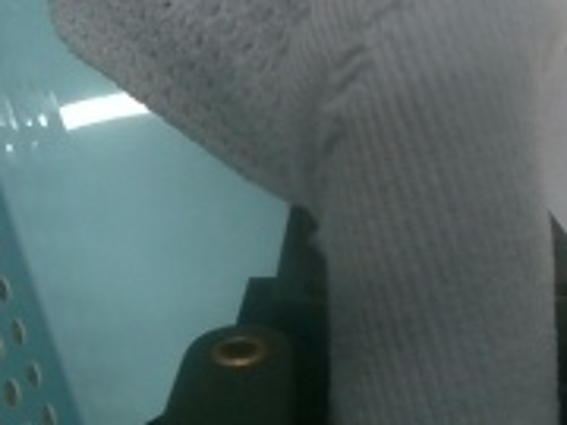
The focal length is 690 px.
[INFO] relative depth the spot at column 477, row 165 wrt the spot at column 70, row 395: -178 millimetres.
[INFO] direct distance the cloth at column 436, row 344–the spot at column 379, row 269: 10 millimetres.
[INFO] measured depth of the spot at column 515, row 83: 72 millimetres.
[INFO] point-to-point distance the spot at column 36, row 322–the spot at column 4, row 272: 21 millimetres.
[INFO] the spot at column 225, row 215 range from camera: 245 millimetres.
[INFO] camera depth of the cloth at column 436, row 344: 72 millimetres.
